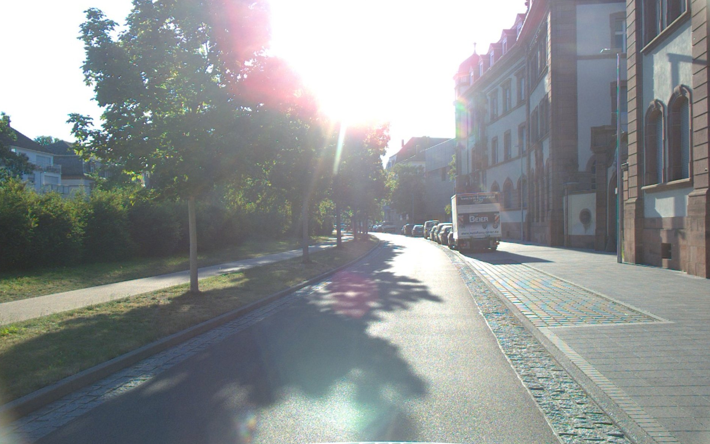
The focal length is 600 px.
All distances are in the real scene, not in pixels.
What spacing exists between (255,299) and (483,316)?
4777 millimetres

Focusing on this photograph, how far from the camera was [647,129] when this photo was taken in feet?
64.9

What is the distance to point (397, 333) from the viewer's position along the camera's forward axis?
8573 millimetres

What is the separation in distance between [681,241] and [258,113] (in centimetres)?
1265

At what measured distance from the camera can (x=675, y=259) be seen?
1742 centimetres

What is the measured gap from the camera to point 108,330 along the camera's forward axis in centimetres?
867

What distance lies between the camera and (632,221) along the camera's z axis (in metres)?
20.6

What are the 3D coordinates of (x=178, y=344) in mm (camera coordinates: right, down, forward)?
(-2383, 1575, 8179)

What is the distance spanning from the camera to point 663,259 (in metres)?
18.4

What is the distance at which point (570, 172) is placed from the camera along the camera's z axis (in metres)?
33.9

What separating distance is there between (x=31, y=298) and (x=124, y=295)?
1.87m

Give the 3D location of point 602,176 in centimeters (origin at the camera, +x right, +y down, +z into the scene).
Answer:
(1261, -222, 3058)

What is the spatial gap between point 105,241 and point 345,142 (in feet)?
29.7

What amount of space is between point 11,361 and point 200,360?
80.6 inches

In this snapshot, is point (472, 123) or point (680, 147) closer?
point (680, 147)

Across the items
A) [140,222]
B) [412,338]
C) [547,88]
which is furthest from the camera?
[547,88]

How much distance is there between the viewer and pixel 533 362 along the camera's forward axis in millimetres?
6831

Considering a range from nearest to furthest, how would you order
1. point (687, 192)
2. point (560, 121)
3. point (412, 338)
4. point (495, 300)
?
point (412, 338)
point (495, 300)
point (687, 192)
point (560, 121)

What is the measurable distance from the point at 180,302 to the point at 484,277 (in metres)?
9.26

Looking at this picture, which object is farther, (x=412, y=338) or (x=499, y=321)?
(x=499, y=321)

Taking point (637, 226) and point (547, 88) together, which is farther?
point (547, 88)

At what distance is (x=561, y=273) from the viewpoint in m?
17.5

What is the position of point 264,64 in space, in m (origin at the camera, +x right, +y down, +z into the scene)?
(-1.58, -2.61, 10.51)
